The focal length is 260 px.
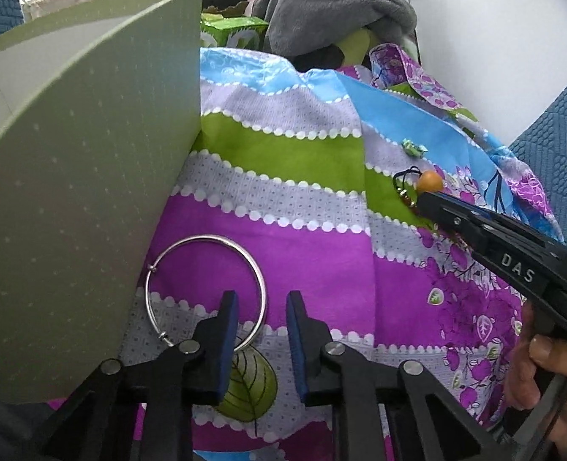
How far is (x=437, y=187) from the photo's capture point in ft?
0.65

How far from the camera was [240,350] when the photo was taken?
0.11 metres

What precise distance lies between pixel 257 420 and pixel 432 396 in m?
0.08

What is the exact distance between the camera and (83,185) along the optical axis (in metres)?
0.05

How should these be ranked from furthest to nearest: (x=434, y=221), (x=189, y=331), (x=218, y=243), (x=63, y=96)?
1. (x=434, y=221)
2. (x=218, y=243)
3. (x=189, y=331)
4. (x=63, y=96)

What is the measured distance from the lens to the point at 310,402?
0.207 feet

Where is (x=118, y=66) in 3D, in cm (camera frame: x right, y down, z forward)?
(-4.4, -4.6, 5.0)

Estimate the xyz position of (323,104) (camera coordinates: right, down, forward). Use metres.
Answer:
(0.034, -0.103, 0.194)

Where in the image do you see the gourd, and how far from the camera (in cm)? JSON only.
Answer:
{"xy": [429, 182], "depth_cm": 19.8}

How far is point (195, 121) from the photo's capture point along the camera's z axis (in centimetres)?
15.2

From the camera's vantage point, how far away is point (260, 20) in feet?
1.75

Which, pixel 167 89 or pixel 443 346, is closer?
pixel 167 89

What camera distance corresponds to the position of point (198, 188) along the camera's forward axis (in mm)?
150

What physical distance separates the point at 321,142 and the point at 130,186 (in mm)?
143

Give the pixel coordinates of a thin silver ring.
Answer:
[203,238]

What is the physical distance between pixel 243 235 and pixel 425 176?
6.55 inches

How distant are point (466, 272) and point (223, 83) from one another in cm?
28.3

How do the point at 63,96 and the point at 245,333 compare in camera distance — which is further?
the point at 245,333

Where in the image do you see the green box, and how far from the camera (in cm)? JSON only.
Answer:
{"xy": [53, 208], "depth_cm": 4.3}

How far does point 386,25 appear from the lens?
38.5cm
